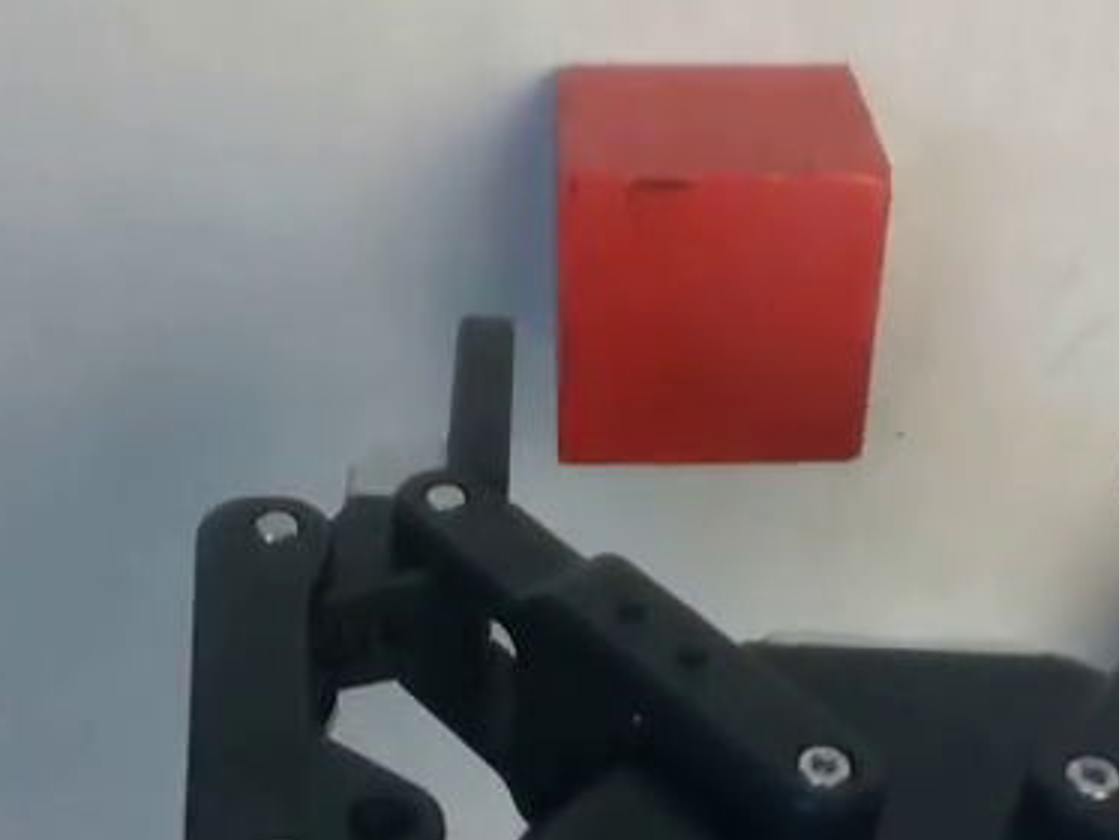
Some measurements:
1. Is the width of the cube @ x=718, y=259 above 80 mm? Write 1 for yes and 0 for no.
0
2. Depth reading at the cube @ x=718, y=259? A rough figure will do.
about 277 mm
